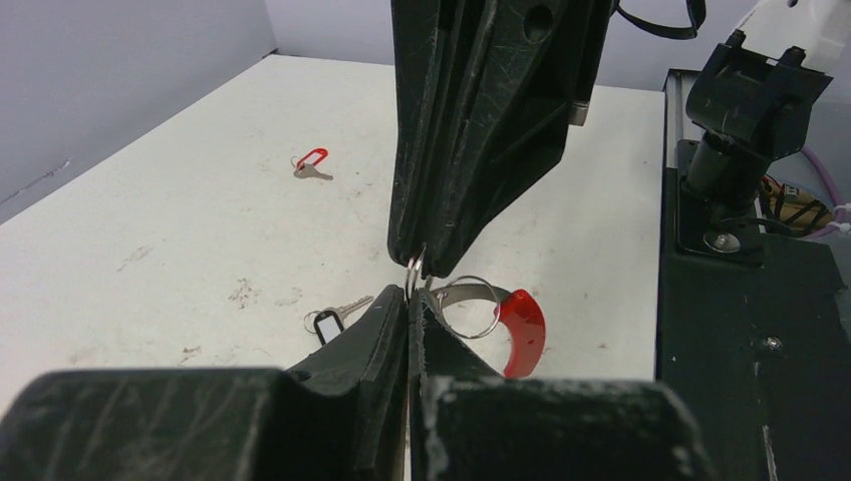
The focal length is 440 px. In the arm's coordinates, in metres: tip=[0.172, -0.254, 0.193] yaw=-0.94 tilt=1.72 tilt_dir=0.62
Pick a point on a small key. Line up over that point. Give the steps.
Small key: at (335, 315)
Spot straight below the gripper: below the picture
Offset right in the picture ≈ -0.081 m
Offset up in the picture ≈ 0.135 m
Picture right, in the arm's axes = (cos(yaw), sin(yaw)) = (cos(-0.94), sin(-0.94)) = (0.590, -0.808)
Picture up, in the arm's axes = (-sin(yaw), cos(yaw)) = (0.808, 0.590)
Move = offset right × picture right + offset up × picture up = -0.081 × (0.590, -0.808) + 0.135 × (0.808, 0.590) = (0.061, 0.145) m
Goal = tip + move = (0.172, -0.254) + (0.061, 0.145) = (0.233, -0.109) m
Length of the move = √(0.061² + 0.145²) = 0.157 m
Lined up already (within 0.02 m)? 0.157 ≥ 0.02, so no
